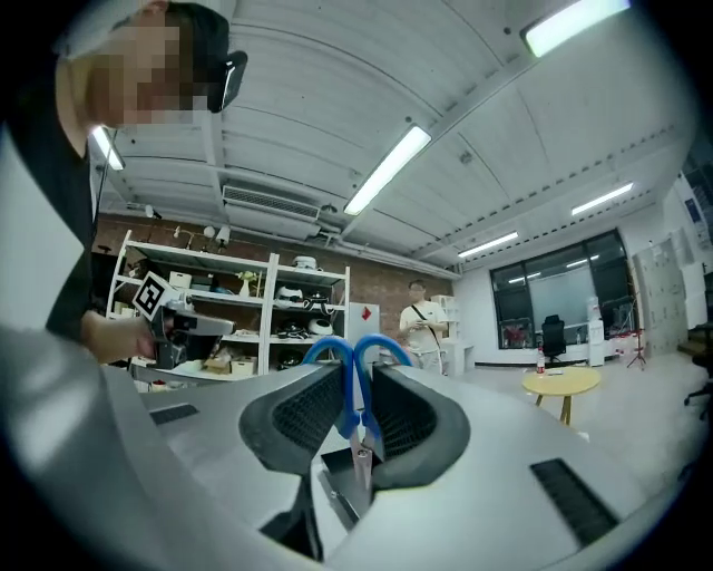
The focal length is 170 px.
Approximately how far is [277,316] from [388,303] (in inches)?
84.66

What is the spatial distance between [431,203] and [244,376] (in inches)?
131.60

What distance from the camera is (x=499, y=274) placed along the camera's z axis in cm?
378.7

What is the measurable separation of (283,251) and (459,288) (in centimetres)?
490.0

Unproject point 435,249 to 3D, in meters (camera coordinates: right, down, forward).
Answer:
(1.692, -0.680, 3.488)

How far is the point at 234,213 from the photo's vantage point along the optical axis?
196.7 centimetres

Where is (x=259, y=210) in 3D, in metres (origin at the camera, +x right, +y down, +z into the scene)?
(-1.352, -0.955, 2.017)

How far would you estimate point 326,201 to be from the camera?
2.326 metres

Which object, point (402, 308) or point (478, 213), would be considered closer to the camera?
point (478, 213)

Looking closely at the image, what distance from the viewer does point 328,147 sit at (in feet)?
4.938

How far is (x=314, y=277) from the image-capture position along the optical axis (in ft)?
7.562

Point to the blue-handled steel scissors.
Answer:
[351, 398]

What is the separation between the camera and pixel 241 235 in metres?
2.417

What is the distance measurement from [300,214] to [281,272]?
830 mm

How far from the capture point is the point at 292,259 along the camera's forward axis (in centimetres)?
275.7

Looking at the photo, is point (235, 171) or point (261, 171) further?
point (261, 171)

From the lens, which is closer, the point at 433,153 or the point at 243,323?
the point at 433,153

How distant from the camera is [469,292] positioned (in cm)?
443.6
